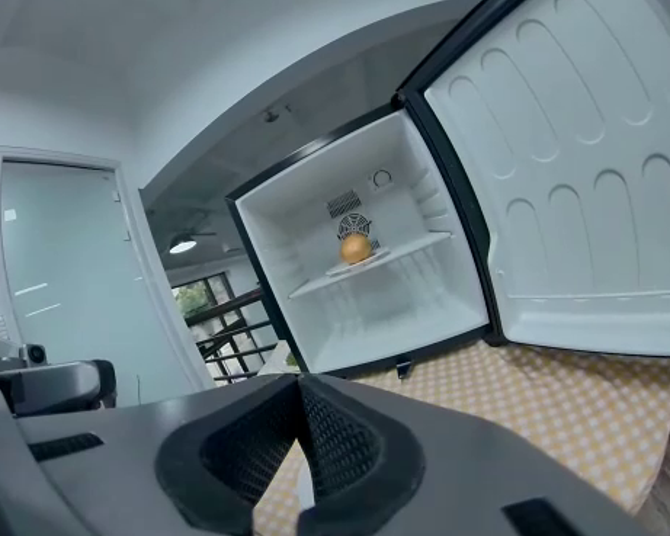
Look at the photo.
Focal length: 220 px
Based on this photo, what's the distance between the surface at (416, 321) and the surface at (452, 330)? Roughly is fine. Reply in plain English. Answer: Straight line: 112 mm.
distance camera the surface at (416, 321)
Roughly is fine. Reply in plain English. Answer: Maybe 521 mm.
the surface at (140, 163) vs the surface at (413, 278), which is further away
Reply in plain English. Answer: The surface at (140, 163), I'd say.
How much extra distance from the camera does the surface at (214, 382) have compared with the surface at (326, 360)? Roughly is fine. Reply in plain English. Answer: It's 950 mm farther away.
